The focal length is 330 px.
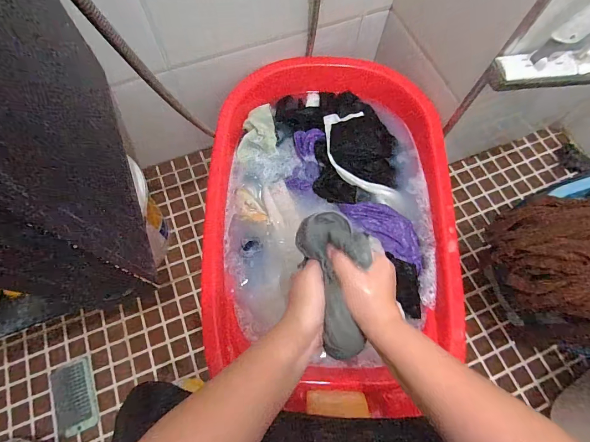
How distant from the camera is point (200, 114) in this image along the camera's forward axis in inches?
31.04

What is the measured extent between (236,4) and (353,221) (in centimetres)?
60.1

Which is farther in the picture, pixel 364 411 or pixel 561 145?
pixel 561 145

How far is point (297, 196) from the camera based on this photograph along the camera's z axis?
2.265ft

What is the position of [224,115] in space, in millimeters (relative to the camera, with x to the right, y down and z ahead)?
(-153, -226, 691)

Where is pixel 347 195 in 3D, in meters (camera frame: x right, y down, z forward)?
(0.108, -0.054, 0.685)

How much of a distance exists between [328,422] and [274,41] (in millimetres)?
851

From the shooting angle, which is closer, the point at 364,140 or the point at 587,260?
the point at 587,260

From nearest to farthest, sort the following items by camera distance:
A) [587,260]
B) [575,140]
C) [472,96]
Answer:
[587,260], [472,96], [575,140]

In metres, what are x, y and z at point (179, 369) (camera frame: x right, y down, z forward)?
(-0.260, 0.334, 0.744)

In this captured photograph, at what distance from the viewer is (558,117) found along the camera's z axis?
97.9cm

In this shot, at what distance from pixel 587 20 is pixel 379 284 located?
18.64 inches

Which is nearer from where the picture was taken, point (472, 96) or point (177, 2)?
point (472, 96)

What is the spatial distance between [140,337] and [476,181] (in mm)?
960

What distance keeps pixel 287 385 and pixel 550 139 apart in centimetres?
107.5

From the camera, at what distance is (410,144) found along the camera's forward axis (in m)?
0.741

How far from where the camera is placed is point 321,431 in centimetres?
38.3

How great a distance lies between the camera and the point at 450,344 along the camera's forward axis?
22.30 inches

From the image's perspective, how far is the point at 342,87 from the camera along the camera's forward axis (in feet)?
2.496

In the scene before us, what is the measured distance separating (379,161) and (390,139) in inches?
2.99

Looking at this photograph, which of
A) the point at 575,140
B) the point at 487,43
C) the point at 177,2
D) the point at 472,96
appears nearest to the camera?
the point at 487,43

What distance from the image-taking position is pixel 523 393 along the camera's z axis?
75.0 cm

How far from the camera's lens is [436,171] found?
69.5 centimetres
